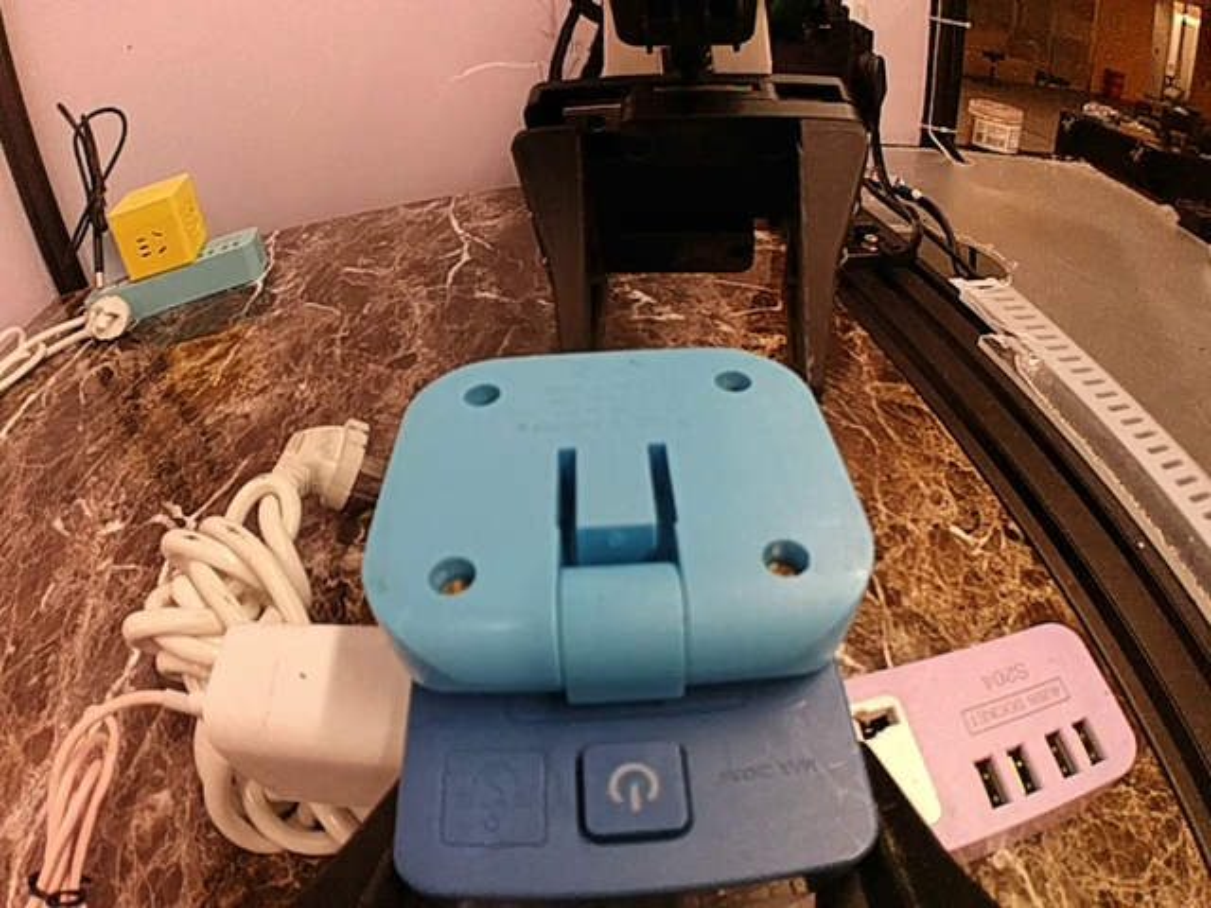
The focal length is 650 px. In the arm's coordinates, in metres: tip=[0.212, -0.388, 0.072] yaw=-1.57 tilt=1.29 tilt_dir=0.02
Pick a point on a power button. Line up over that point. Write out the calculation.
Power button: at (632, 784)
Spot straight below the gripper: (605, 800)
Gap right in the picture ~ 0.005 m
Gap up in the picture ~ -0.007 m (as if seen from straight overhead; perspective puts the point's pixel above the landing spot)
Picture right, in the arm's axes = (cos(yaw), sin(yaw)) = (cos(-1.57), sin(-1.57)) = (0.001, -1.000)
Picture up, in the arm's axes = (-sin(yaw), cos(yaw)) = (1.000, 0.001)
Move = gap right * picture right + gap up * picture up = 0.005 * (0.001, -1.000) + (-0.007) * (1.000, 0.001) = (-0.007, -0.005) m
Target = tip + move = (0.212, -0.388) + (-0.007, -0.005) = (0.205, -0.393) m
Length of the move = sqrt((-0.007)**2 + (-0.005)**2) = 0.009 m
Lined up before moving (within 0.02 m)? 0.009 < 0.02, so yes
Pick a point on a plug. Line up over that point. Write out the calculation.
Plug: at (305, 710)
Spot straight below the gripper: (605, 800)
Gap right in the picture ~ -0.048 m
Gap up in the picture ~ 0.010 m
Picture right, in the arm's axes = (cos(yaw), sin(yaw)) = (cos(-1.57), sin(-1.57)) = (0.001, -1.000)
Picture up, in the arm's axes = (-sin(yaw), cos(yaw)) = (1.000, 0.001)
Move = gap right * picture right + gap up * picture up = -0.048 * (0.001, -1.000) + 0.010 * (1.000, 0.001) = (0.010, 0.048) m
Target = tip + move = (0.212, -0.388) + (0.010, 0.048) = (0.222, -0.340) m
Length of the move = sqrt(0.010**2 + 0.048**2) = 0.049 m
Lined up before moving (within 0.02 m)? 0.049 >= 0.02, so no
